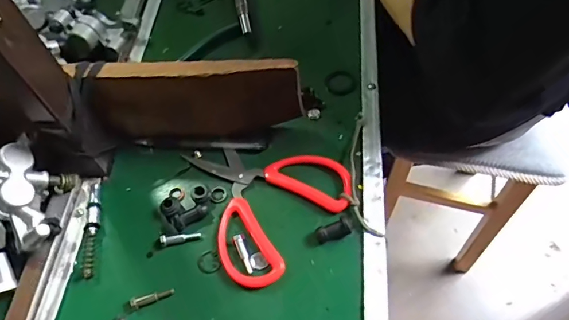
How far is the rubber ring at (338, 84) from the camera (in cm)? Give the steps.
Opposite edges: (324, 83), (355, 83)
Actual size across the view ~ 3.3 cm
Apparent size = 355 - 324 = 31 px
Focal length ~ 450 px
Depth = focal length * actual size / apparent size = 450 * 3.3 / 31 = 47.9 cm
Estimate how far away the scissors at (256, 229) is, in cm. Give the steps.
Opposite edges: (193, 165), (342, 165)
Actual size across the view ~ 13.6 cm
Apparent size = 342 - 193 = 149 px
Depth = focal length * actual size / apparent size = 450 * 13.6 / 149 = 41.1 cm
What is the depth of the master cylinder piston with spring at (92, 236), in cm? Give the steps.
Opposite edges: (97, 182), (87, 279)
Actual size across the view ~ 8.8 cm
Apparent size = sqrt((97 - 87)**2 + (279 - 182)**2) = 98 px
Depth = focal length * actual size / apparent size = 450 * 8.8 / 98 = 40.4 cm
